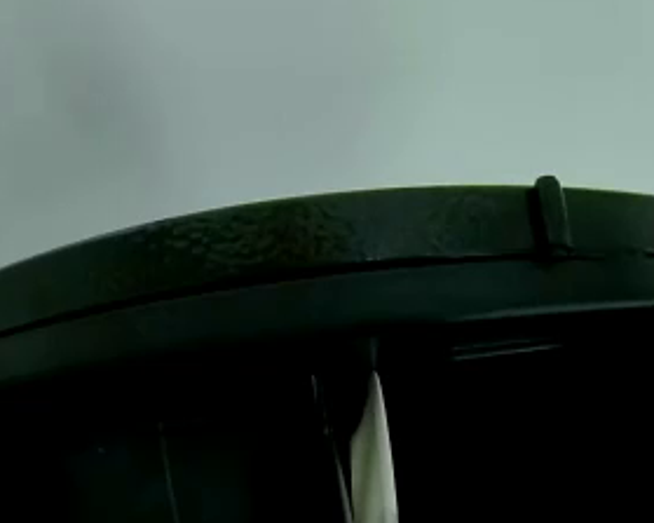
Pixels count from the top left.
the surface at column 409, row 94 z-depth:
16 inches
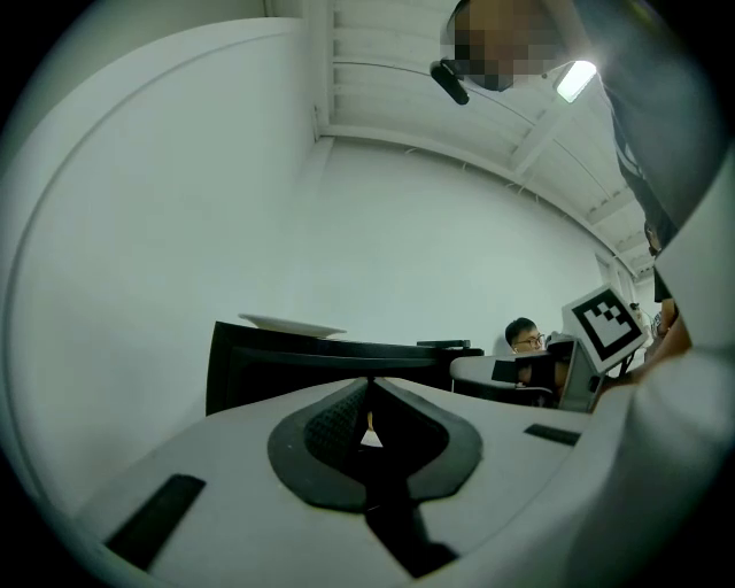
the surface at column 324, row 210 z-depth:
43 inches
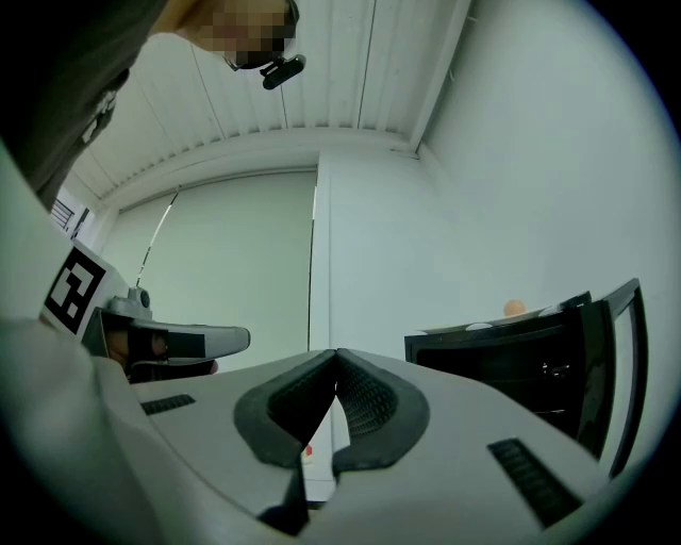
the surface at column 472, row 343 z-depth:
9 inches
